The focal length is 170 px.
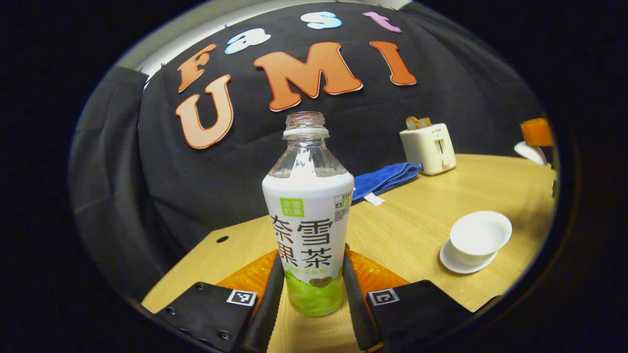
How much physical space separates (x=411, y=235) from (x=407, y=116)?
0.557m

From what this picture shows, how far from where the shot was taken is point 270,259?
113 mm

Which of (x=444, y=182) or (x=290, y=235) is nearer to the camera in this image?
(x=290, y=235)

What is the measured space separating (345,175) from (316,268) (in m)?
0.074

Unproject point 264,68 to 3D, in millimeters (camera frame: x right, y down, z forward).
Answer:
(-175, -448, 448)

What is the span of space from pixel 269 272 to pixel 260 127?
0.506 metres

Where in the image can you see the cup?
(479, 237)

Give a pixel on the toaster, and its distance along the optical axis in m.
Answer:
[429, 148], 0.387 m

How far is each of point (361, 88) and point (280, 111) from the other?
0.302 metres

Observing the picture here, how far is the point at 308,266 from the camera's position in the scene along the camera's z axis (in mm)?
95

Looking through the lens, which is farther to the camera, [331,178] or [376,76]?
[376,76]

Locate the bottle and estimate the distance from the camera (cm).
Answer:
(309,217), 8.5 cm

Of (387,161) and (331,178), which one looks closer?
(331,178)

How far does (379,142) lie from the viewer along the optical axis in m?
0.552

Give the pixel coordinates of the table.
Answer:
(413, 223)

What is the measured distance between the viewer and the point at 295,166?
8.8 centimetres

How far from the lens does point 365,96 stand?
499 millimetres

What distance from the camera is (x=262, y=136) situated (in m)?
0.511

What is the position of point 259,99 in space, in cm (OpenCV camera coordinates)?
(-18.4, -29.9, 47.9)

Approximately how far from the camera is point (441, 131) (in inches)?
14.22

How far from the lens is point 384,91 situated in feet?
1.653
